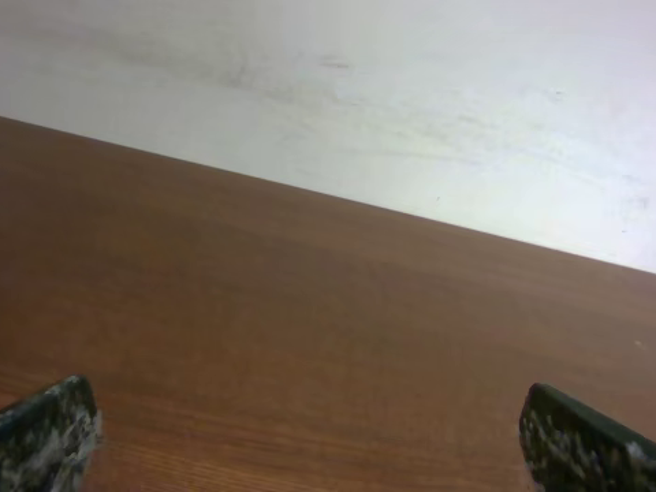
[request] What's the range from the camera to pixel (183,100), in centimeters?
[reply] 57.8 cm.
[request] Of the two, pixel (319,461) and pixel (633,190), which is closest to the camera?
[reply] Pixel (319,461).
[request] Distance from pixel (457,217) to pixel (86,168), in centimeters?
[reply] 49.0 cm.
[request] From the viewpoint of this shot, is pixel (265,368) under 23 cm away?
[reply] No.
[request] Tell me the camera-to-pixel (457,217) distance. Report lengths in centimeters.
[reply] 63.4 cm.
